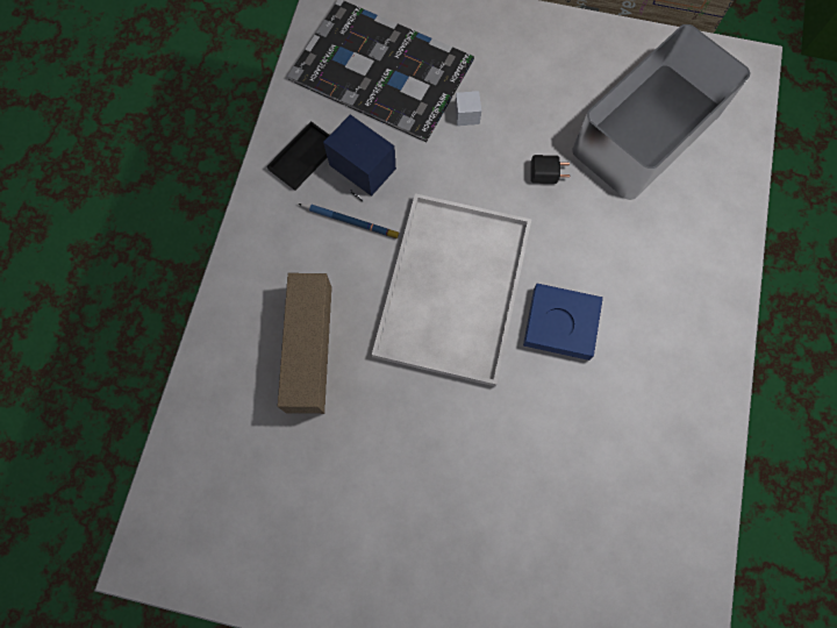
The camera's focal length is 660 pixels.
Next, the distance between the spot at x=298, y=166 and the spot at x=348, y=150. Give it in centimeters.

10

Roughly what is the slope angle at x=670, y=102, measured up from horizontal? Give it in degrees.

0

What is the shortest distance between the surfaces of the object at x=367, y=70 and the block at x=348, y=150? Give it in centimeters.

4

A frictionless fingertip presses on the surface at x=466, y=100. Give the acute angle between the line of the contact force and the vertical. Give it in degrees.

0

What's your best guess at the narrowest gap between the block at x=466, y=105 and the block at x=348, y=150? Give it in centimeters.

11

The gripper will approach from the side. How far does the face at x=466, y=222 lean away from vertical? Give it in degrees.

90

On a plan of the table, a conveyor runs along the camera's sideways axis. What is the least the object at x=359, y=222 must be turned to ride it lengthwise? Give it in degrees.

19

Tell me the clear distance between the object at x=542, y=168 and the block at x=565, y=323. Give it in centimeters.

16

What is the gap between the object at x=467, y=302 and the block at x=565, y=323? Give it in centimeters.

2

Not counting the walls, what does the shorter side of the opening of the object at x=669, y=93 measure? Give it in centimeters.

11

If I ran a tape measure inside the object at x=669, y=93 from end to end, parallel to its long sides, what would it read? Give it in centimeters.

21

